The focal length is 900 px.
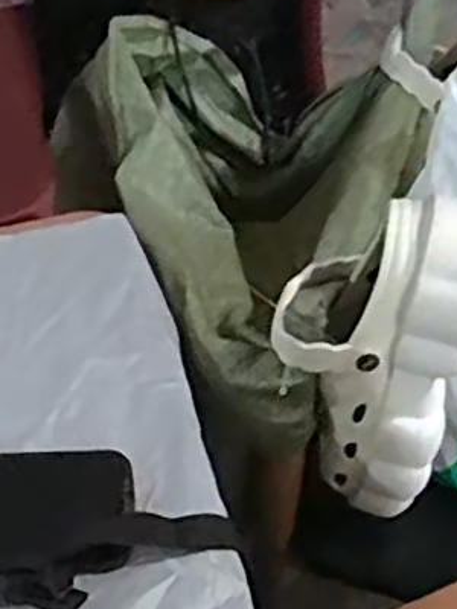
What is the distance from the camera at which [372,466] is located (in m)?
0.680

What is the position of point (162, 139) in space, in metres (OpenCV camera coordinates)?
(-0.059, -0.142, 0.811)

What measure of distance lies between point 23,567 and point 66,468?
0.239ft

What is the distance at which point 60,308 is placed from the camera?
2.062ft

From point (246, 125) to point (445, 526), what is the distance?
0.468 m

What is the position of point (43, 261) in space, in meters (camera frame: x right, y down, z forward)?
(-0.136, -0.031, 0.661)

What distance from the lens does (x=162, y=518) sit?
0.519 m

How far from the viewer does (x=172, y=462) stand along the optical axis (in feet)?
1.836

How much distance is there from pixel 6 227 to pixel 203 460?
26.0 centimetres

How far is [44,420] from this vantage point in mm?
570

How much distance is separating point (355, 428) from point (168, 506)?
7.37 inches

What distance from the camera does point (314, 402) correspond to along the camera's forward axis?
663 millimetres

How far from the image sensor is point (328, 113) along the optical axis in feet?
3.078

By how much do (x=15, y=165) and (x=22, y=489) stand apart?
331mm

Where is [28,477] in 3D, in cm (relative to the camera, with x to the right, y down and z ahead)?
(-12.3, 10.7, 54.1)

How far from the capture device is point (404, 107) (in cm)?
82.3

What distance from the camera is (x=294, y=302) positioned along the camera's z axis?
590 millimetres
